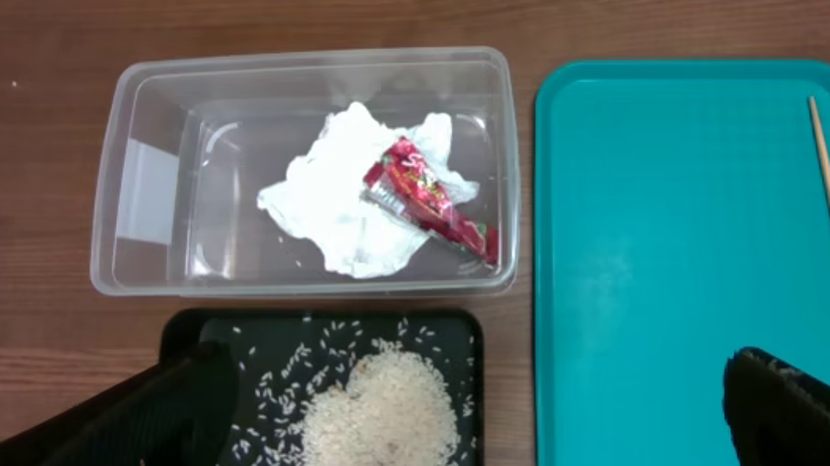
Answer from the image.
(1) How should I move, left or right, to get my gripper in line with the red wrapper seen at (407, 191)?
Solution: left
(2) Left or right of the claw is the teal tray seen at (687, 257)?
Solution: right
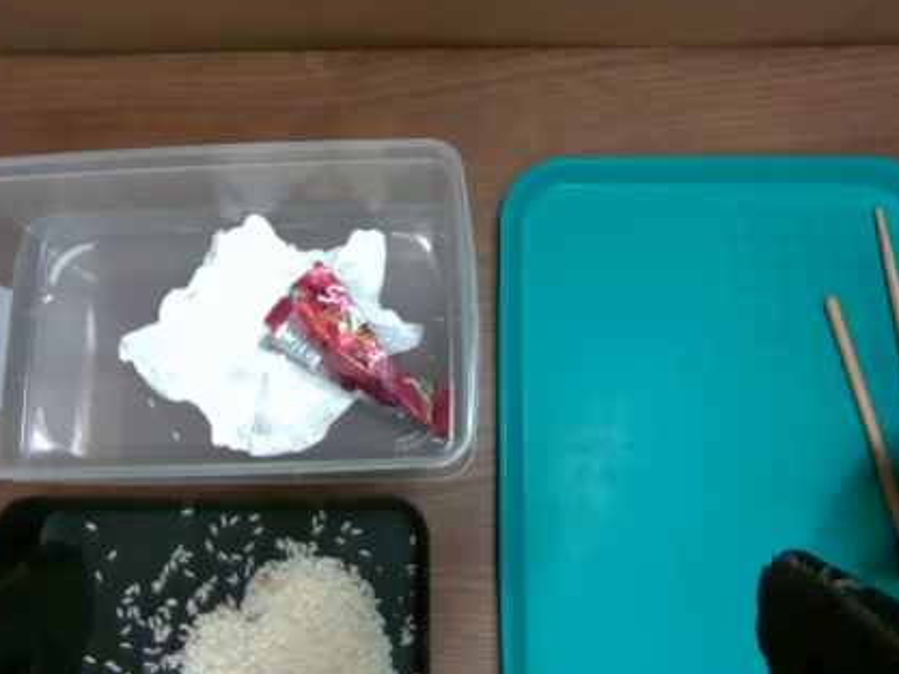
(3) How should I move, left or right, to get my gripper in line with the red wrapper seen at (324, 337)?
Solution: left
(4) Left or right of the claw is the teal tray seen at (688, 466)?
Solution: right
